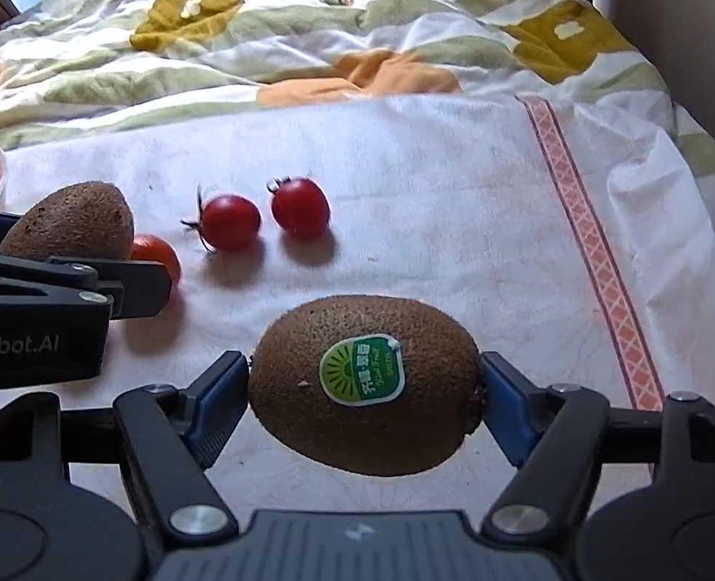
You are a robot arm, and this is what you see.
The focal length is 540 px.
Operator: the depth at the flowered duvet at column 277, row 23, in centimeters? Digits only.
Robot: 80.6
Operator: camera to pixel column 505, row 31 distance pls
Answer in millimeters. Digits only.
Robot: 803
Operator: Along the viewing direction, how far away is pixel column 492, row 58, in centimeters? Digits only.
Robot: 71.8
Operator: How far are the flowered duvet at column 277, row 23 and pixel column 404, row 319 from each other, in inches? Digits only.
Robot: 32.3
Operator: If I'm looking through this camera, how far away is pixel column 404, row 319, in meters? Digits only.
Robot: 0.126
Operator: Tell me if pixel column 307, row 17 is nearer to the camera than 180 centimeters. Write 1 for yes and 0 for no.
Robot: 1
